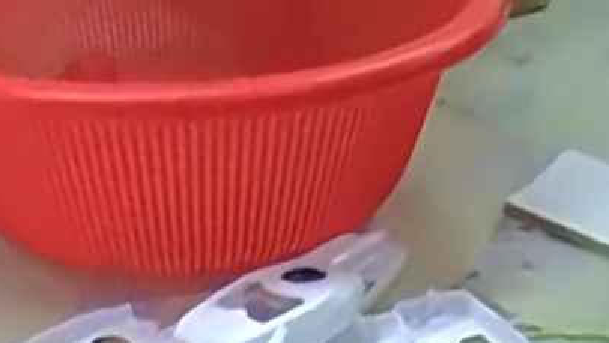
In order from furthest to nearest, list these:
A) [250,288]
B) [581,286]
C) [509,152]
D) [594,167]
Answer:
[509,152], [594,167], [581,286], [250,288]

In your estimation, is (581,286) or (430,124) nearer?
(581,286)

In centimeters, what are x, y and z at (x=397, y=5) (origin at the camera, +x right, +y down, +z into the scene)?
(7.3, -13.1, 88.4)

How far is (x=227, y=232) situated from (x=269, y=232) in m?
0.034

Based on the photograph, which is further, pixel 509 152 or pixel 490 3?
pixel 509 152

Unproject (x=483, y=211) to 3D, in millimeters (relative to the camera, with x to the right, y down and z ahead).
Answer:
(154, 35, 976)

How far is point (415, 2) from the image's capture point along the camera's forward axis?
863mm

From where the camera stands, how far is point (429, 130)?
0.976 m

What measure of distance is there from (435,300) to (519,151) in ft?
0.903

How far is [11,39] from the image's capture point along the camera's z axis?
99.9 cm

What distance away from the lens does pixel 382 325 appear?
634mm

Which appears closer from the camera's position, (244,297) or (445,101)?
(244,297)

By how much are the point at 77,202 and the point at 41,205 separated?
0.083ft

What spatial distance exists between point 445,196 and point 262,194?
21.3cm

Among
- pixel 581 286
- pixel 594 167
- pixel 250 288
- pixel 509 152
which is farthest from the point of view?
pixel 509 152

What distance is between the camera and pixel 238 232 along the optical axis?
897 mm

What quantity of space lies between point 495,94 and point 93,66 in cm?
35.0

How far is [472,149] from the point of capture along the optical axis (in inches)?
37.52

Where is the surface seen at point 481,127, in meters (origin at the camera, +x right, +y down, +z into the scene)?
(0.146, -0.036, 0.934)

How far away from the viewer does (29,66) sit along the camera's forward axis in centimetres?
99.7

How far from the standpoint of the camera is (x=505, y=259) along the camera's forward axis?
0.721 metres

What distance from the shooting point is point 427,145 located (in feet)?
3.249

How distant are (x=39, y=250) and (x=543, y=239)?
32.9 cm
